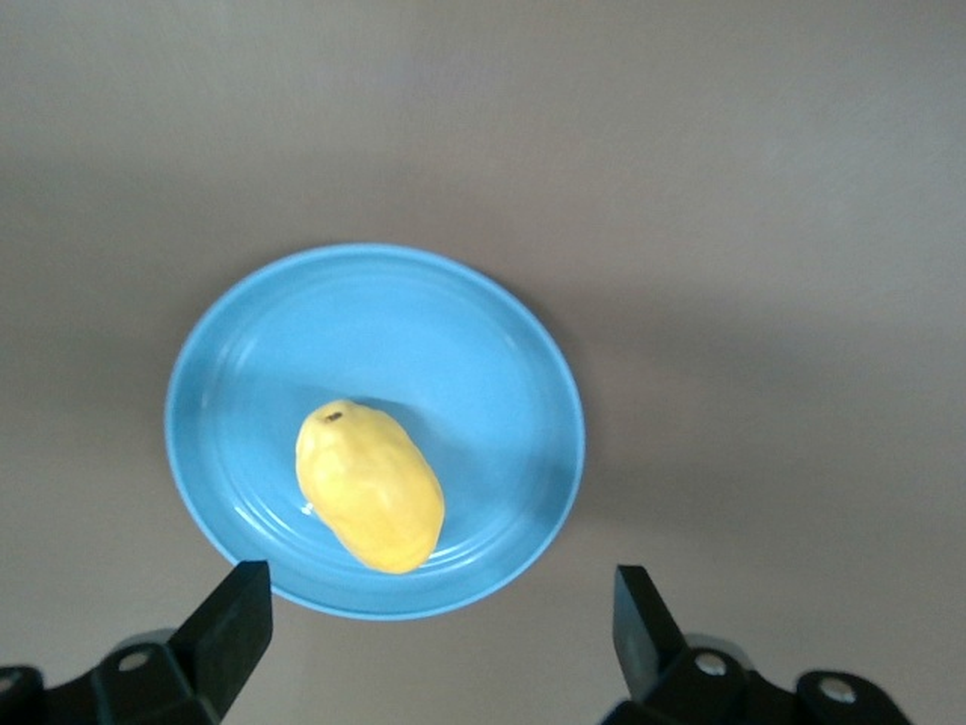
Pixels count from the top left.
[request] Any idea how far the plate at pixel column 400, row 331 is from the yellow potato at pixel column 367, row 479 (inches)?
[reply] 2.8 inches
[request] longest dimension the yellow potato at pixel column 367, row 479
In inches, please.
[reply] 3.4 inches
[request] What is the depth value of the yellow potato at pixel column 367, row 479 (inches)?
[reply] 9.8 inches
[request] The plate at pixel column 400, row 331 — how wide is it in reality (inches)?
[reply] 7.7 inches
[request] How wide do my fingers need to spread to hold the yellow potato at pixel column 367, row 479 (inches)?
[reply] 2.0 inches
